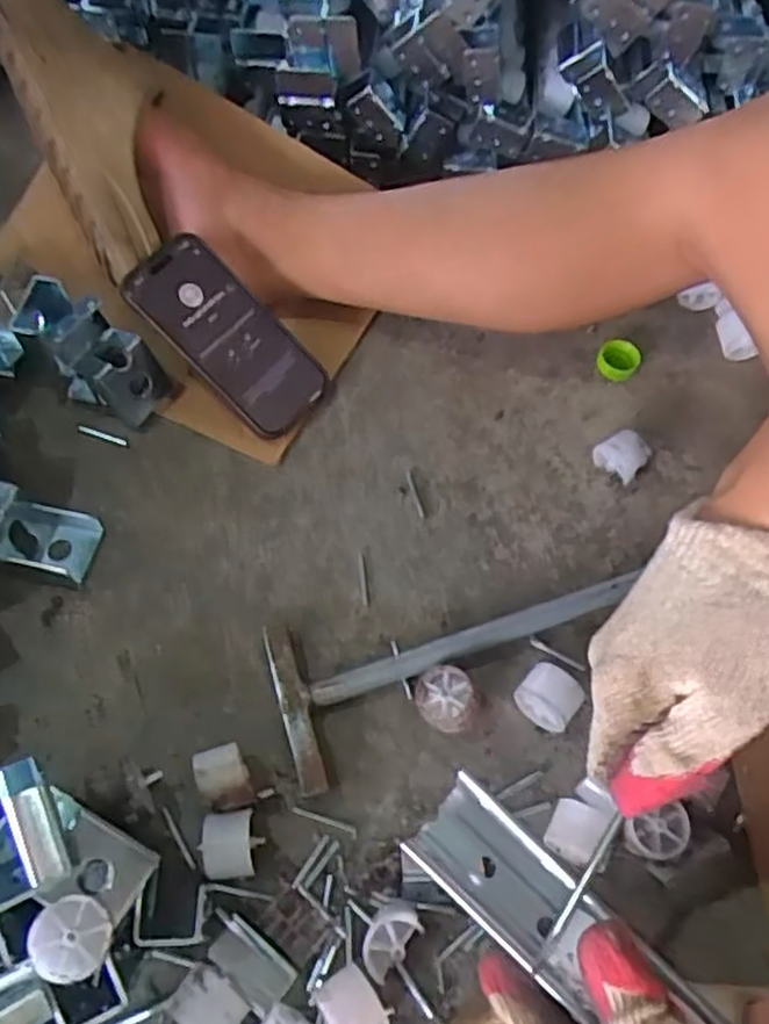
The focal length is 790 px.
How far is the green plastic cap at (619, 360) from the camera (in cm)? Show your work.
Edges: (596, 360), (642, 360)
True size parallel to the image plane ≈ 3.5 cm
Apparent size = 642 - 596 = 46 px
Distance = focal length · true size / apparent size = 790 · 3.5 / 46 = 60.1 cm
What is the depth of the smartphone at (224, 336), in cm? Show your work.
Edges: (149, 255), (305, 418)
True size parallel to the image plane ≈ 16.0 cm
Apparent size = √((305 - 149)² + (418 - 255)²) = 226 px
Distance = focal length · true size / apparent size = 790 · 16.0 / 226 = 55.9 cm
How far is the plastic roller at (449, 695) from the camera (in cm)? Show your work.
Edges: (446, 664), (446, 734)
True size parallel to the image plane ≈ 4.2 cm
Apparent size = 734 - 664 = 70 px
Distance = focal length · true size / apparent size = 790 · 4.2 / 70 = 47.4 cm
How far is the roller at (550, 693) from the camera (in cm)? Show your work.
Edges: (524, 678), (574, 717)
True size parallel to the image plane ≈ 3.8 cm
Apparent size = √((574 - 524)² + (717 - 678)²) = 63 px
Distance = focal length · true size / apparent size = 790 · 3.8 / 63 = 47.7 cm
